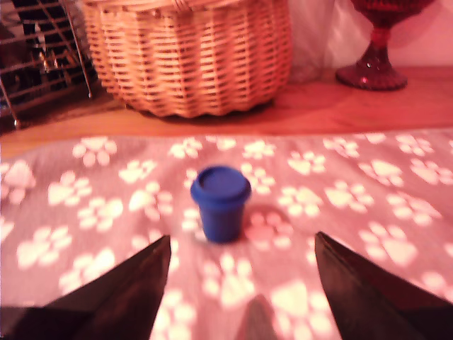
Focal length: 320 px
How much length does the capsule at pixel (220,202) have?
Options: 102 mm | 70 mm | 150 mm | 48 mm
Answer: 48 mm
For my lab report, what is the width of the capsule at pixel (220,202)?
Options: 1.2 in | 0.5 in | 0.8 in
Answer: 1.2 in
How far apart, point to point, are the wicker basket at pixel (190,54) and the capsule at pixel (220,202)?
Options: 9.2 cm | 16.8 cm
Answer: 16.8 cm
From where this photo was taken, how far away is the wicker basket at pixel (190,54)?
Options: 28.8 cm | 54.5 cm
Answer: 28.8 cm
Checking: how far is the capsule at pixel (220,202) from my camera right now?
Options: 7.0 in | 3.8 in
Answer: 7.0 in
